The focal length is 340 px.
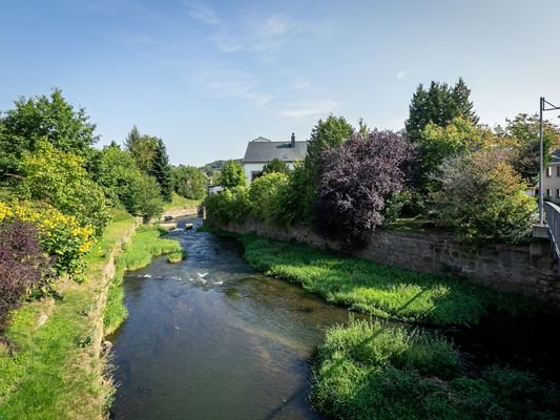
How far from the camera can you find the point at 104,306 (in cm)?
1109

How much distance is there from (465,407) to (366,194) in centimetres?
1069

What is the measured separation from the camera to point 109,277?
14.2 m

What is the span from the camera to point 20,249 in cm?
729

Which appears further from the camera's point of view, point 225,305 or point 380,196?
point 380,196

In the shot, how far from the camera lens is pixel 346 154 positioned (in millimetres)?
16817

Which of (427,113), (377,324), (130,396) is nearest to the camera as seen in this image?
(130,396)

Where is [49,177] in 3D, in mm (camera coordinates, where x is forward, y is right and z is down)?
(13955, -9186, -1281)

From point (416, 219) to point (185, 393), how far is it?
528 inches

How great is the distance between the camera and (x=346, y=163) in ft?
53.8

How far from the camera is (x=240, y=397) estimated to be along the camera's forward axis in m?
6.84

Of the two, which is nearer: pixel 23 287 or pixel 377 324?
pixel 23 287

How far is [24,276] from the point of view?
6526mm

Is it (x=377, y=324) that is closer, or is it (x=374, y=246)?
(x=377, y=324)

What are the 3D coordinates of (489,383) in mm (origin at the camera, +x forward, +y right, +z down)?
(6379, 4005, 3328)

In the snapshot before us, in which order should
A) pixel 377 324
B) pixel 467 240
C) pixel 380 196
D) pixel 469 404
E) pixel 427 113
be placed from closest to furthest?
1. pixel 469 404
2. pixel 377 324
3. pixel 467 240
4. pixel 380 196
5. pixel 427 113

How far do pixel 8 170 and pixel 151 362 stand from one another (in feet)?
55.2

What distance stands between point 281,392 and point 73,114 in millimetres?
22151

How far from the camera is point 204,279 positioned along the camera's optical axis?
15.6 meters

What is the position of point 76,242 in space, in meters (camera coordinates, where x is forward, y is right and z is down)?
(9.21, -5.38, 0.85)

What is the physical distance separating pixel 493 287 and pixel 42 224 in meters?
14.0

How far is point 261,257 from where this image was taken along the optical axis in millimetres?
18828

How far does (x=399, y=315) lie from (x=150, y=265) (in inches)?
532
